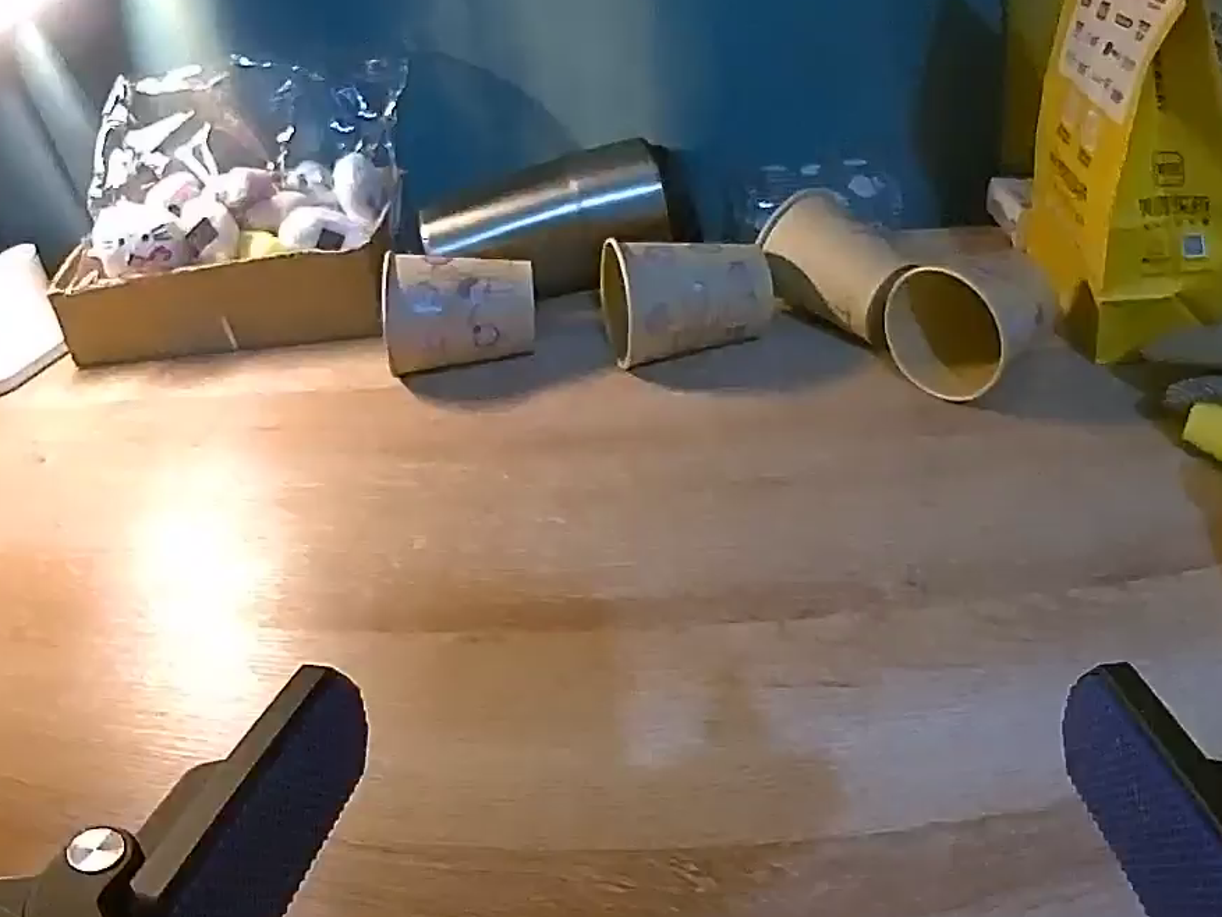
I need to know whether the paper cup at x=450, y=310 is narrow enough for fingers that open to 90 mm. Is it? Yes
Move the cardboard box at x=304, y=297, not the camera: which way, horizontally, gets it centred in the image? Right
